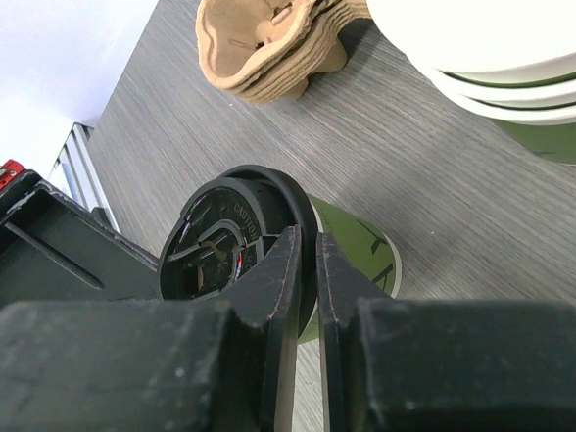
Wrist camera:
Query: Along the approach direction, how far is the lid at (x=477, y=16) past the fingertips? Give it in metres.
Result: Still 0.006 m.
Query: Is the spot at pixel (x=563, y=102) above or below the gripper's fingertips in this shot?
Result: In the shot, the spot at pixel (x=563, y=102) is above the gripper's fingertips.
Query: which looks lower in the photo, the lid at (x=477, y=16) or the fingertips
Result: In the photo, the fingertips appear lower than the lid at (x=477, y=16).
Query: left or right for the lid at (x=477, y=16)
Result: Easy: right.
